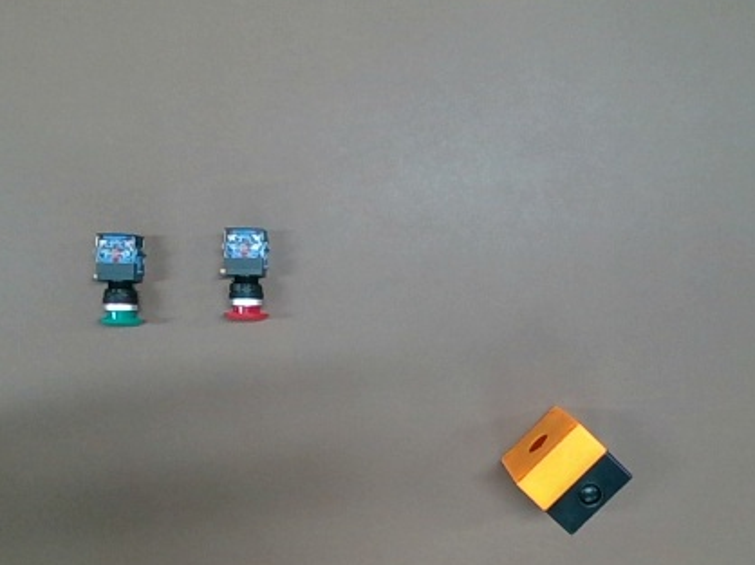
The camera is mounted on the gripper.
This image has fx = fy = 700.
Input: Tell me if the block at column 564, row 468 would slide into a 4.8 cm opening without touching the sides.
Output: no
